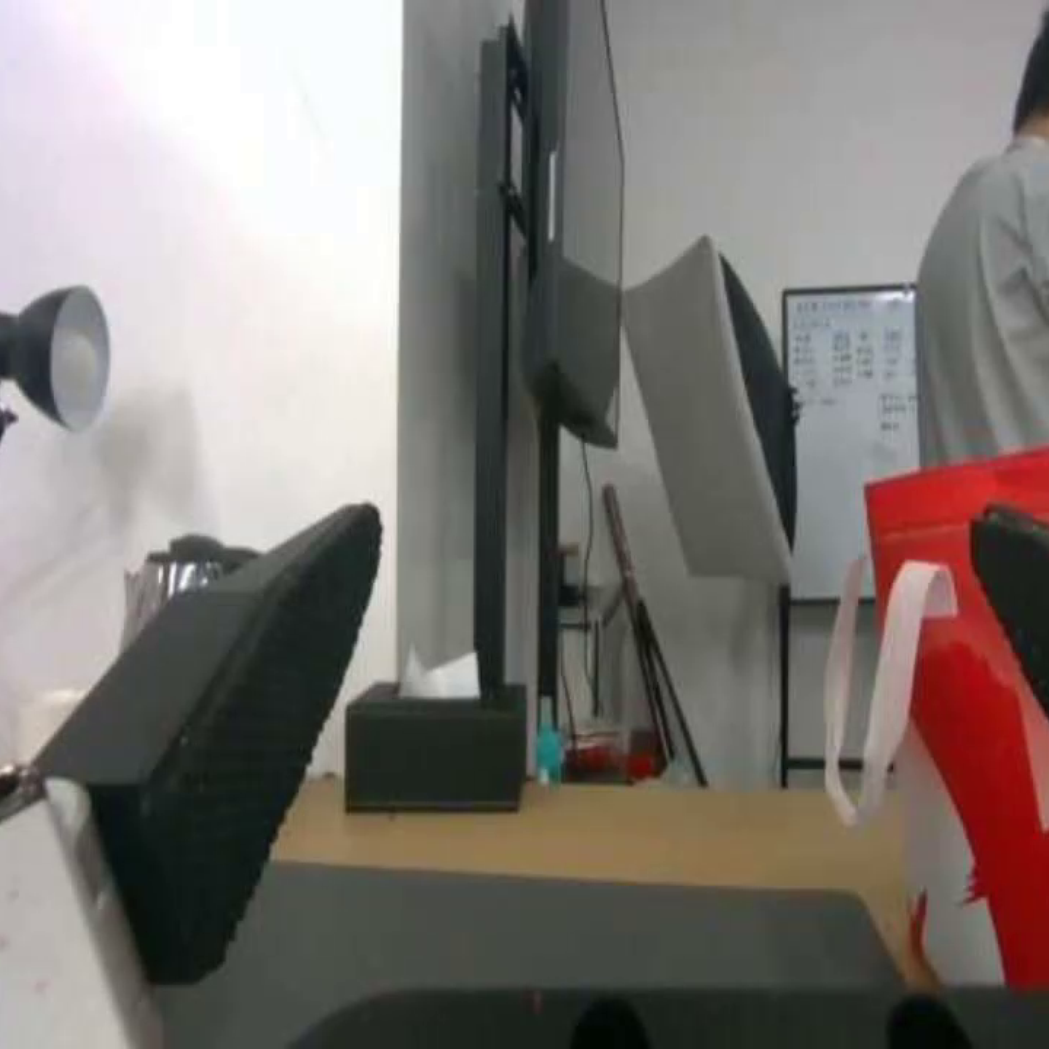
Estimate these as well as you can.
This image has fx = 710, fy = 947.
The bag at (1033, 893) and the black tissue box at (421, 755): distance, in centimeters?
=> 64.2
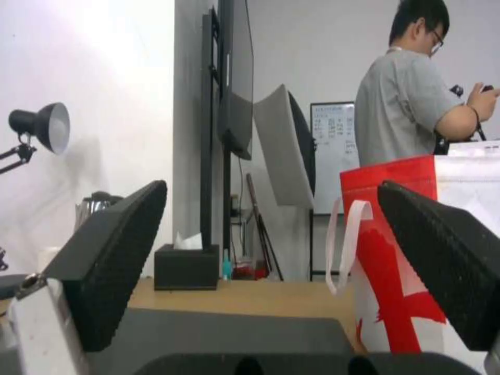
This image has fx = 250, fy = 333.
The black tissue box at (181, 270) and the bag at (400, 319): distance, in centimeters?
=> 64.2
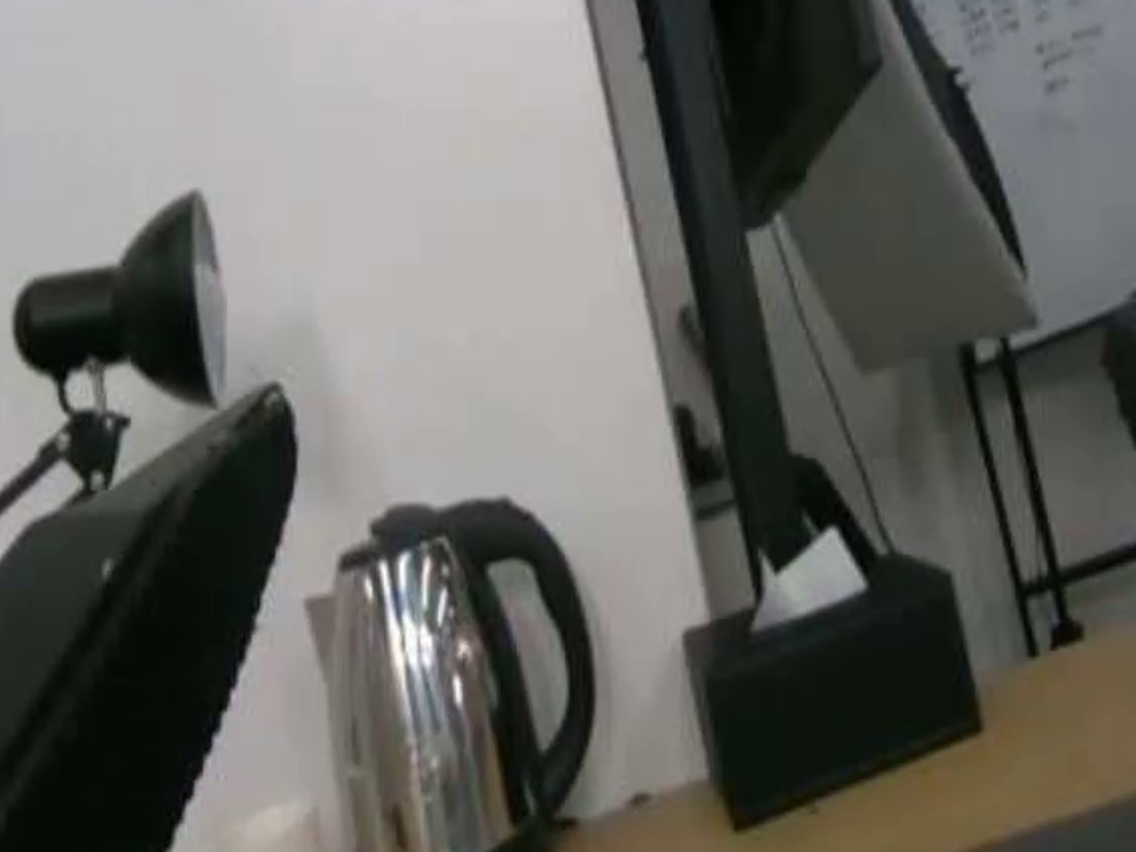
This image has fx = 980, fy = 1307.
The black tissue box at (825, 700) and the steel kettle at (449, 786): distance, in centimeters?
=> 27.8
